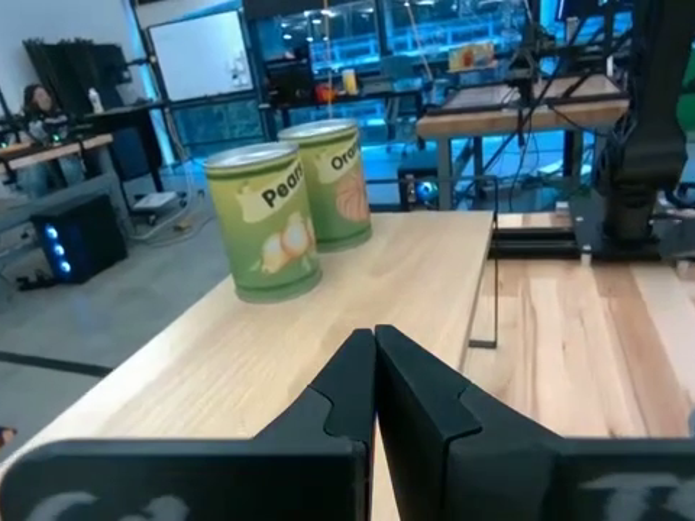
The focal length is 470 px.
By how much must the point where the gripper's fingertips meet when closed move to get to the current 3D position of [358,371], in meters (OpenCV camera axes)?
(-0.004, -0.001, -0.030)

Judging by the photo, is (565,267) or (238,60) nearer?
(565,267)

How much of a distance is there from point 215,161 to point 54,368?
2.29 metres

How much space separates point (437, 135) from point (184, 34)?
3768mm

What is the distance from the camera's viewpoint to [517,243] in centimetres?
68.3

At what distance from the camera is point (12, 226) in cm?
281.6

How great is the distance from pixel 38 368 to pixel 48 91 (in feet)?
7.75

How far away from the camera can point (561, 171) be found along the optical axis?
3.08 meters

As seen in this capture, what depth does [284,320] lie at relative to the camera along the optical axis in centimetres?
29.9

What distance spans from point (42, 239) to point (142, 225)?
114.3 cm

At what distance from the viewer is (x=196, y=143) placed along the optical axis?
5002mm

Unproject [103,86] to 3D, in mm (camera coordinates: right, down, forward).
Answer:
(-1998, -1429, 3740)

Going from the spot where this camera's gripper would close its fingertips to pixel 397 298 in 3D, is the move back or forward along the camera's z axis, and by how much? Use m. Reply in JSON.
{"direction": "forward", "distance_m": 0.198}

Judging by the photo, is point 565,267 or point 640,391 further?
point 565,267

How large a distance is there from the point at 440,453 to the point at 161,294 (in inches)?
114.35

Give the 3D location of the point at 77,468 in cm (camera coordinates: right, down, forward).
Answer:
(-2.1, 1.6, 3.4)

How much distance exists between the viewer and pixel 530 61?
171.5cm

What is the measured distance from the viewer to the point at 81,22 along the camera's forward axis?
4.09 meters

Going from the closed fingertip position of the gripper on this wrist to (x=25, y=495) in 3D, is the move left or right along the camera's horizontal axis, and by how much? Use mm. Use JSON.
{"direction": "left", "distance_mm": 31}

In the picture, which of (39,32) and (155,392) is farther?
(39,32)

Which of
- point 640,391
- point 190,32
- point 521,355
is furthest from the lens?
point 190,32

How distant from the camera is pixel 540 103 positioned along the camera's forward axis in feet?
5.91

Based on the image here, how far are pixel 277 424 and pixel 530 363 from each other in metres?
0.45

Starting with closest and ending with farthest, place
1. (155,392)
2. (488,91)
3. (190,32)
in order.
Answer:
(155,392)
(488,91)
(190,32)

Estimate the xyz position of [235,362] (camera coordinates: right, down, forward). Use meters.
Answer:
(-0.064, 0.058, 0.264)

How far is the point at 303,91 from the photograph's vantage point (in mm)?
4011

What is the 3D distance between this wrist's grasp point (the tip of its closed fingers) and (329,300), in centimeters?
20.7
